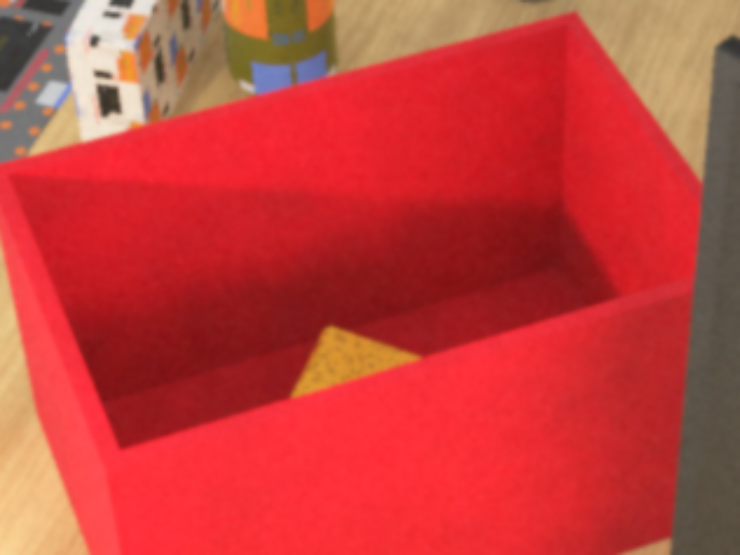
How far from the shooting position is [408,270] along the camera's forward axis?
3.904 feet

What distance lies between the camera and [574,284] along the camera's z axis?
3.992ft

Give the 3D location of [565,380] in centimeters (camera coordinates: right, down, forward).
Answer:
(8.6, 4.5, 98.8)

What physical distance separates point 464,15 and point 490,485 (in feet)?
1.502

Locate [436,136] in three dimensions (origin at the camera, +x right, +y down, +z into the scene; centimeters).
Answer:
(3.4, -7.0, 113.3)

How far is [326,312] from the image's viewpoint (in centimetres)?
118.9

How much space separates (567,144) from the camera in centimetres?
116.4

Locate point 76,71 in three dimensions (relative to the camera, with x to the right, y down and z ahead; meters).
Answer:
(-0.165, -0.116, 1.276)

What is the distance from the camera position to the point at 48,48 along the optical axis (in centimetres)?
265.6

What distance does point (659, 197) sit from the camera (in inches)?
41.80

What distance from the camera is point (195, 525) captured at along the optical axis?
3.153 ft

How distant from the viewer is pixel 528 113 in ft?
3.758

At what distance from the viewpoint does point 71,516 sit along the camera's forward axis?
112.3 cm
